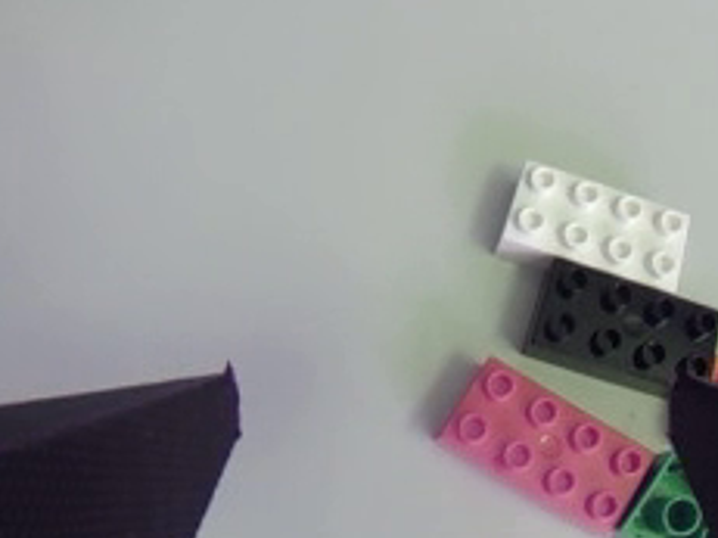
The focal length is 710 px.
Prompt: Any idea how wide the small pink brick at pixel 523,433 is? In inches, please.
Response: About 1.3 inches.

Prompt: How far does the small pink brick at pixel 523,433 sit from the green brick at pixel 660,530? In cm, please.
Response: About 5.5 centimeters, straight-line.

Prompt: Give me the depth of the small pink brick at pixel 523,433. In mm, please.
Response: Around 209 millimeters.

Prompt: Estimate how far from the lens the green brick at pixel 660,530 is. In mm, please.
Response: Around 202 millimeters.

